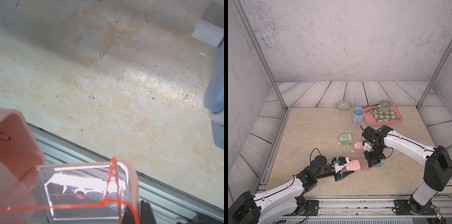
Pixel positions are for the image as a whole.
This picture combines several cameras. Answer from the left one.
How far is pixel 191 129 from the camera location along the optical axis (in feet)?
0.55

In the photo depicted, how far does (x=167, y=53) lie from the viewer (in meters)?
0.14

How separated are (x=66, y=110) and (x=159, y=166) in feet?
0.49

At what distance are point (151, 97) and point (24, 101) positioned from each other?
18.7 centimetres

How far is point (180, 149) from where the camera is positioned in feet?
0.62

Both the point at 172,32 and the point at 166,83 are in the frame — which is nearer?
the point at 172,32

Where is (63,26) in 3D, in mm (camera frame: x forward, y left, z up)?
(165, 44, 76)

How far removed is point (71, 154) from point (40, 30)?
0.588 feet

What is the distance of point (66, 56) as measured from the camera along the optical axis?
0.599ft

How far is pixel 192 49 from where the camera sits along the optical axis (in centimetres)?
12.6

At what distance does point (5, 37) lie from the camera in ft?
0.67

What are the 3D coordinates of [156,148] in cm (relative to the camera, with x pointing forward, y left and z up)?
(20.5, -6.1, -4.6)

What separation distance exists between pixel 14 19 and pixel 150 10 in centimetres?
14.0

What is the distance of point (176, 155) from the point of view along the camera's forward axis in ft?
0.65

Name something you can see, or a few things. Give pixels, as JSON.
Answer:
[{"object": "tray", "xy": [82, 193]}]

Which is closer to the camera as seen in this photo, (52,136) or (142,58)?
(142,58)

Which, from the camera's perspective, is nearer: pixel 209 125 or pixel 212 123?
pixel 212 123

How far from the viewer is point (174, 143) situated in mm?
187
